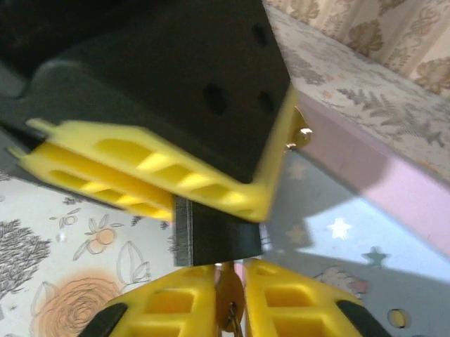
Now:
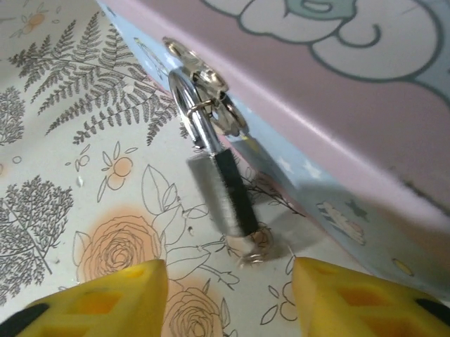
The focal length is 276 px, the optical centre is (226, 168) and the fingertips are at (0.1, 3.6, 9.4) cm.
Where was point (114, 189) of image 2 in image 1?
[92, 253]
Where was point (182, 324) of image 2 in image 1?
out of view
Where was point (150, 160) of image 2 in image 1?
[131, 238]
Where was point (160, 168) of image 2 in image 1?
[138, 246]
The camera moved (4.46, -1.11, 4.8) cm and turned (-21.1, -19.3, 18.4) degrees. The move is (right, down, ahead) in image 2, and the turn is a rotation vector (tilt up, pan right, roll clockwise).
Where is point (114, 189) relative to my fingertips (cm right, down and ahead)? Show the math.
Match in image 1: (92, 253)
Lens distortion: small
With the camera's turn undone = (92, 253) rotated by (21.1, 19.3, -18.4) degrees = (211, 166)
Parallax in x = 211 - 114 = 97 px
Pixels from centre = 211 - 226 = -15 px
Depth = (focal length * move right - pixels from centre * move ahead) / parallax = (276 * 4.46 - (-15) * 4.8) / 97 = (1230.96 - (-72)) / 97 = 1302.96 / 97 = 13.4 cm
Right of the camera = (x - centre x) * depth / focal length = (114 - 226) * 13.4 / 276 = -5.4 cm
Down from the camera = (y - centre y) * depth / focal length = (189 - 168) * 13.4 / 276 = 1.0 cm
Offset = (right, down, depth) - fingertips = (-5.4, 1.0, 13.4) - (0.1, 3.6, 9.4) = (-5.5, -2.6, 4.0) cm
Between the fingers? no
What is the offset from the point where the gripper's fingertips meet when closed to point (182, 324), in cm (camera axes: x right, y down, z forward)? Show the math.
Match in image 1: out of view, so can't triangulate
Depth: about 10.5 cm
Right of the camera = (x - centre x) * depth / focal length = (182 - 226) * 10.5 / 276 = -1.7 cm
Down from the camera = (y - centre y) * depth / focal length = (324 - 168) * 10.5 / 276 = 5.9 cm
Offset = (right, down, depth) - fingertips = (-1.7, 5.9, 10.5) - (0.1, 3.6, 9.4) = (-1.8, 2.3, 1.1) cm
Between the fingers? no
